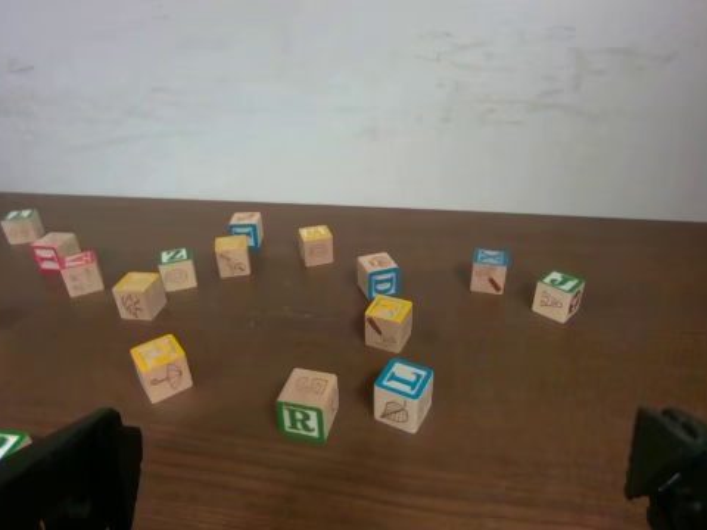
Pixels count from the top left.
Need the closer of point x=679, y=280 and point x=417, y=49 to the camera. point x=679, y=280
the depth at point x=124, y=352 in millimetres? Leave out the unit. 392
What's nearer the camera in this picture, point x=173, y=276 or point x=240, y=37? point x=173, y=276
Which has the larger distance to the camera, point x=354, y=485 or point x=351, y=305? point x=351, y=305
